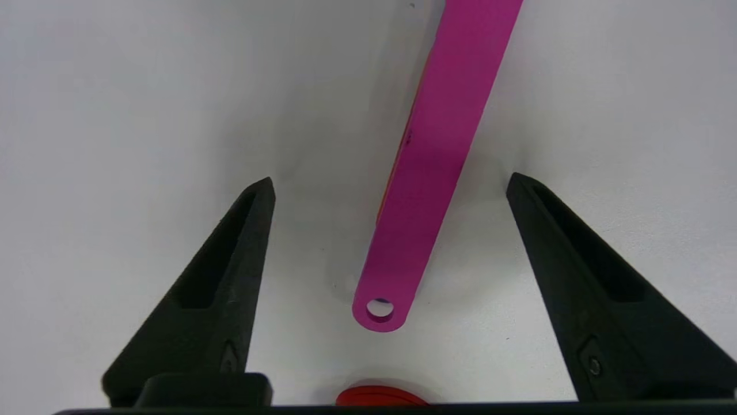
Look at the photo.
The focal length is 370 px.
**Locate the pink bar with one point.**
(x=429, y=173)

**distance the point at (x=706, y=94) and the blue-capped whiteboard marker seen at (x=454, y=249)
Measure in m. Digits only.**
No blue-capped whiteboard marker visible

